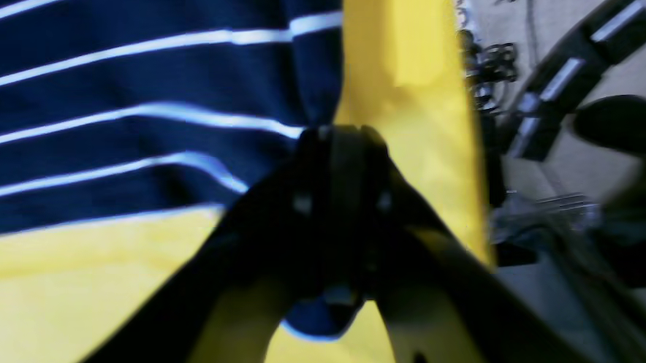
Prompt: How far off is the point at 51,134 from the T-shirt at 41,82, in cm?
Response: I'd say 2.3 cm.

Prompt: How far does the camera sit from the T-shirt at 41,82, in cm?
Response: I'd say 16.8 cm.

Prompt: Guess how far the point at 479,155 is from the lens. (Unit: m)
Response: It's about 0.172 m away.

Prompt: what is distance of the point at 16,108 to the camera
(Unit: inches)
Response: Around 6.8 in.

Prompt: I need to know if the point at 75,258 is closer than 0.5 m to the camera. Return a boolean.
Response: True

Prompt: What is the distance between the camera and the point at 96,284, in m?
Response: Looks like 0.223 m.

